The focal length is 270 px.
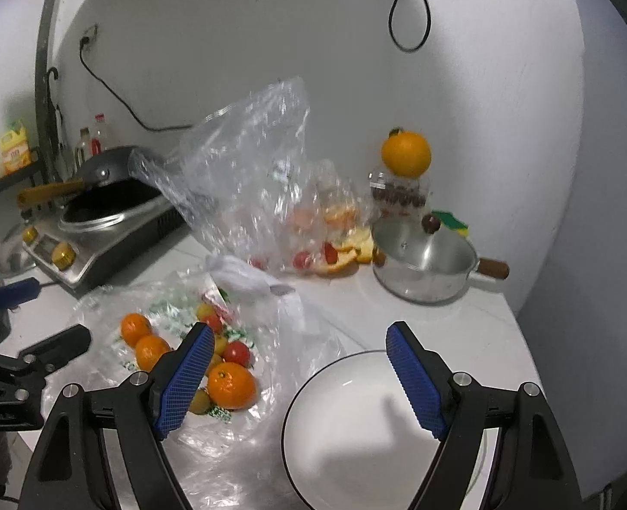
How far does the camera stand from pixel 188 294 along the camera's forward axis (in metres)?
0.309

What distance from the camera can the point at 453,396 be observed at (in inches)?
2.71

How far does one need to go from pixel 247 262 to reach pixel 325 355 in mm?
173

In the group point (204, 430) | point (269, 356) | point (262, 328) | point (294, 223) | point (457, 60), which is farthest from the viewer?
point (457, 60)

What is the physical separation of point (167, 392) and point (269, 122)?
341mm

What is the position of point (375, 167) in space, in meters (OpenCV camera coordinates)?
(0.144, -0.201, 0.579)

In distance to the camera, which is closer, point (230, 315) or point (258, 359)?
point (258, 359)

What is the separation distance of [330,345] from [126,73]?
90.8 cm

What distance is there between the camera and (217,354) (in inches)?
9.85

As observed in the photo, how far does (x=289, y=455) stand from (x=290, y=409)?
4.0 cm

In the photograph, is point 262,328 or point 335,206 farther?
point 335,206

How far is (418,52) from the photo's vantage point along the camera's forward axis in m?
0.422

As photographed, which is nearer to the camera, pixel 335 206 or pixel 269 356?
pixel 269 356

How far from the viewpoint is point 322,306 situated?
34.3cm

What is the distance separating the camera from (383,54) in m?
0.442

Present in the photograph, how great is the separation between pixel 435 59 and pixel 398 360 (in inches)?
24.24

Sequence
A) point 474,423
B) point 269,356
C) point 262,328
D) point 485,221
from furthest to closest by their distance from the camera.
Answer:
point 485,221 → point 262,328 → point 269,356 → point 474,423

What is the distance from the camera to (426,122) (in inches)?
19.87

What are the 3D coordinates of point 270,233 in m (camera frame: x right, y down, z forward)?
(-0.058, -0.029, 0.358)

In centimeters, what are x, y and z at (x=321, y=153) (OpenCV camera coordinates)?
(2.0, -23.5, 58.6)

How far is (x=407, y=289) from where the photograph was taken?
1.129 feet

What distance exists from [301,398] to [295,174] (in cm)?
28.5

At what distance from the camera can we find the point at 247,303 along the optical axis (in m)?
0.294
